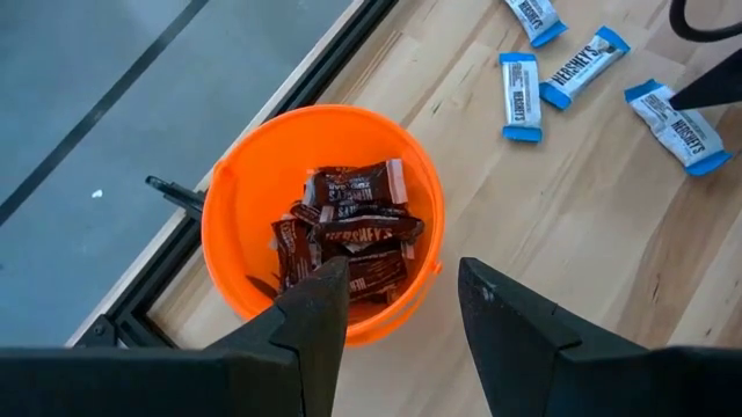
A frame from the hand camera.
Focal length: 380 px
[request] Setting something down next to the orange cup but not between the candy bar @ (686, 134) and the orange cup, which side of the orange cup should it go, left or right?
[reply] left
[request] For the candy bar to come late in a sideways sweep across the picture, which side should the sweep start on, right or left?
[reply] left
